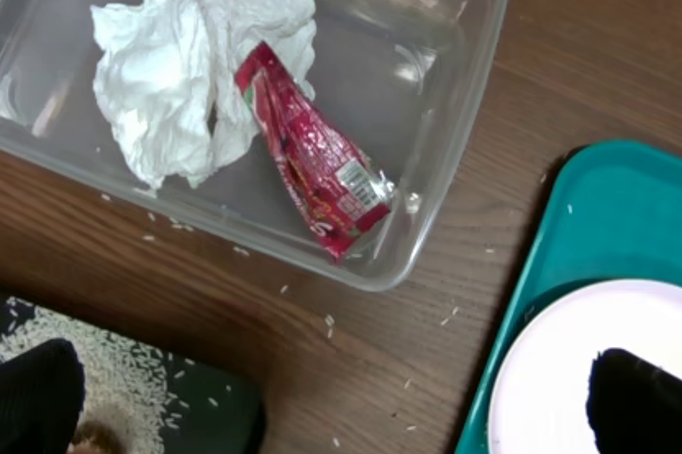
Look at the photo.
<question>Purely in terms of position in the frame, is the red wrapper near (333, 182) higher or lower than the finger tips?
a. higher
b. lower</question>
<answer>a</answer>
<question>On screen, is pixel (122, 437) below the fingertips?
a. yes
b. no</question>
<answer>a</answer>
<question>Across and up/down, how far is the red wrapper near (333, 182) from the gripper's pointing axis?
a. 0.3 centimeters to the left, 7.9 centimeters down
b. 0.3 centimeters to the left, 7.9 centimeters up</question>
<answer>a</answer>
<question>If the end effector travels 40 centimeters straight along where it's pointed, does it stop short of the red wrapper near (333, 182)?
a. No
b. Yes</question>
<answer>a</answer>
